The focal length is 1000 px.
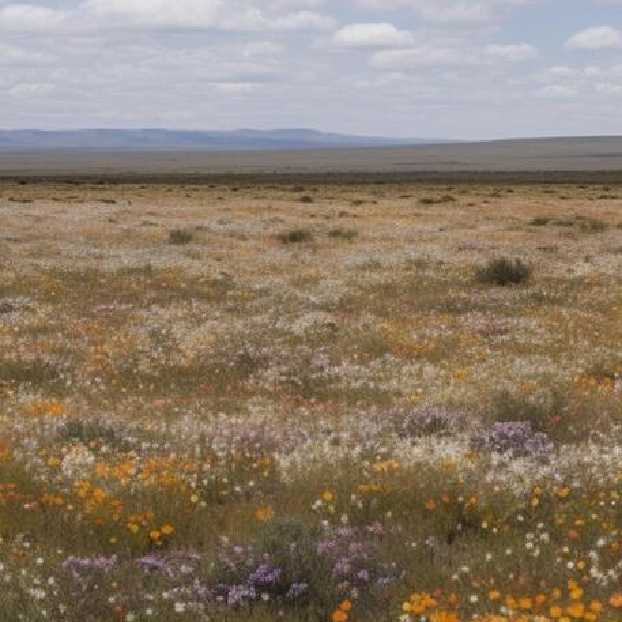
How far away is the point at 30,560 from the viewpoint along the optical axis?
27.6 feet

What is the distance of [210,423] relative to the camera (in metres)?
13.3

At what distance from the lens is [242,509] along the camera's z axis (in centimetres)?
975

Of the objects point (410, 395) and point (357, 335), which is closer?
point (410, 395)

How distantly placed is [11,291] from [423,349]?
12.9m

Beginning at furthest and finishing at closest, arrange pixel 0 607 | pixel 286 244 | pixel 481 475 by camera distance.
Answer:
pixel 286 244, pixel 481 475, pixel 0 607

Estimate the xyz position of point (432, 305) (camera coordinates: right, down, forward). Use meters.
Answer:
(3.01, -0.13, 25.03)

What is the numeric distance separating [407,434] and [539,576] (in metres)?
4.83

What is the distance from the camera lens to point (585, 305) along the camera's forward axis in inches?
969

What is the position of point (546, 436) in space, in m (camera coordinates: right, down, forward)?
(2.93, 1.56, 12.54)

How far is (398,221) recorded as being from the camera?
55896 mm

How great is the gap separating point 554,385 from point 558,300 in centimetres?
1009

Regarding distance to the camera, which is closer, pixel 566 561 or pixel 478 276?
pixel 566 561

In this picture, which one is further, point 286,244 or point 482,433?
point 286,244

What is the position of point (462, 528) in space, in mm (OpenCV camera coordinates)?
(1402, 2024, 9321)

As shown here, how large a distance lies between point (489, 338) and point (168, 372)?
22.5 feet

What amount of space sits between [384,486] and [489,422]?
3.62m

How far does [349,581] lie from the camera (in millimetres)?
7942

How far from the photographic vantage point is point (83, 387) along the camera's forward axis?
16.3 metres

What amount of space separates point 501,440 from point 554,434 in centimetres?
89

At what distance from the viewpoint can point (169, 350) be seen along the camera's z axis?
1927 cm

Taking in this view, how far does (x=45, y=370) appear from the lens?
17339 millimetres

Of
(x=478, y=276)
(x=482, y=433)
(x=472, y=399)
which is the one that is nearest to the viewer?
(x=482, y=433)
